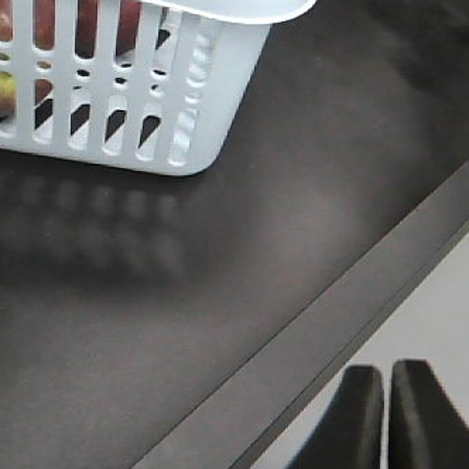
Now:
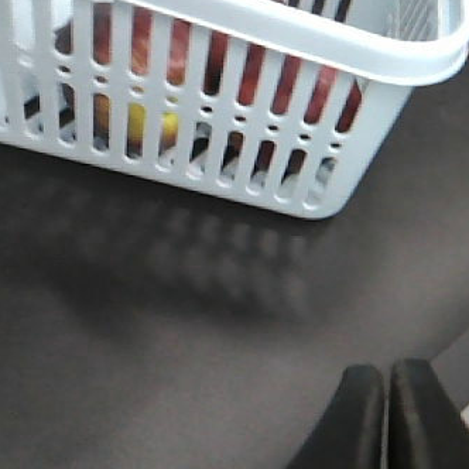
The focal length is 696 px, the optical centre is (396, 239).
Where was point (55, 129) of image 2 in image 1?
out of view
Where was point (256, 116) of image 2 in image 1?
[100, 69]
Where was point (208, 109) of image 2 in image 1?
[45, 65]
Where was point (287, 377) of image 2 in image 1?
[165, 342]
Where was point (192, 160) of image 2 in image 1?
[38, 122]
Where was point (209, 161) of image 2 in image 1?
[56, 122]
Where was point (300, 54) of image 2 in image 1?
out of view
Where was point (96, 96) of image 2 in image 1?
out of view
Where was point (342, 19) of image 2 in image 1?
out of view
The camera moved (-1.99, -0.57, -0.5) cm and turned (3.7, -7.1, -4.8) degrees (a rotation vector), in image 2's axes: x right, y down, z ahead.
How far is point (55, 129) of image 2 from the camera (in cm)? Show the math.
Match in image 1: out of view, so can't triangulate
Estimated depth ≈ 35.5 cm
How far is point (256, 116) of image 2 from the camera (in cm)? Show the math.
Match in image 1: (100, 69)
Lens distortion: small
Corrected for the turn = (100, 69) rotated by (-3.7, 7.1, 4.8) degrees = (213, 103)
Parallax in x = 213 - 256 = -43 px
Pixels from centre = 213 - 396 = -183 px
Depth = (focal length · move right - pixels from centre · move ahead) / parallax = (696 · (-1.99) - (-183) · (-0.5)) / (-43) = (-1385.04 - 91.5) / (-43) = -1476.54 / (-43) = 34.3 cm
